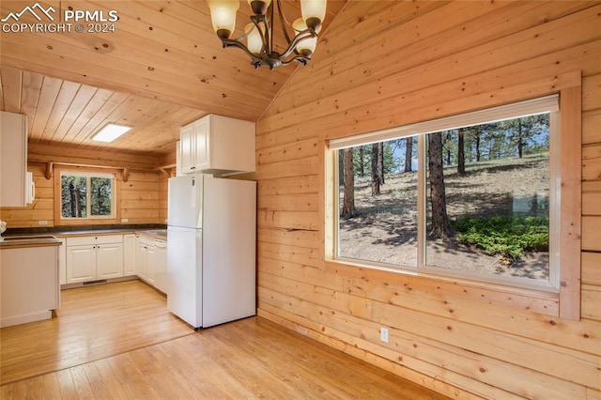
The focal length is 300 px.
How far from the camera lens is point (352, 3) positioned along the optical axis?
281cm

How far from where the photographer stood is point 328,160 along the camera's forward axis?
3.01 metres

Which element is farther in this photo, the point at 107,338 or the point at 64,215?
the point at 64,215

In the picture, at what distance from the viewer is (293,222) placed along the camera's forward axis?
10.9ft

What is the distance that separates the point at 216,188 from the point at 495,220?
2.66m

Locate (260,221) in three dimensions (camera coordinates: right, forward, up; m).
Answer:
(-0.50, 3.78, -0.26)

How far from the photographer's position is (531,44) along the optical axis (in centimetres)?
179

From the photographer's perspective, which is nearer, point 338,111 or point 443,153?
point 443,153

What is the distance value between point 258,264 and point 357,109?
2.20m

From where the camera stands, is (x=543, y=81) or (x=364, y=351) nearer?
(x=543, y=81)

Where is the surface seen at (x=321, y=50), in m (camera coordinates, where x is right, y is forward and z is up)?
(0.21, 3.09, 1.52)

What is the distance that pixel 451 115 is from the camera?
2.13 metres

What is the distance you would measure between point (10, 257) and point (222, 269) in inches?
93.2

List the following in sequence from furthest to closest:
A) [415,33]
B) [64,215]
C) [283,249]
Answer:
[64,215]
[283,249]
[415,33]

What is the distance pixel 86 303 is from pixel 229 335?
239cm

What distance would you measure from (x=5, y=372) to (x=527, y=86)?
425 centimetres

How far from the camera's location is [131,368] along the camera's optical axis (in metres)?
2.48

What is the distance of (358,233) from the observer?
291 centimetres

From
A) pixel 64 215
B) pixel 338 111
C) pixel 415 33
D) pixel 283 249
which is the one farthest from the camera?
pixel 64 215

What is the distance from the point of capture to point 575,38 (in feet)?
5.44

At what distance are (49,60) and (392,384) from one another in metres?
3.65

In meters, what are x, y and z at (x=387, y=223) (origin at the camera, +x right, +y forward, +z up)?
(0.77, 2.69, -0.21)

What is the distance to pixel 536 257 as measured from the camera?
1873 millimetres
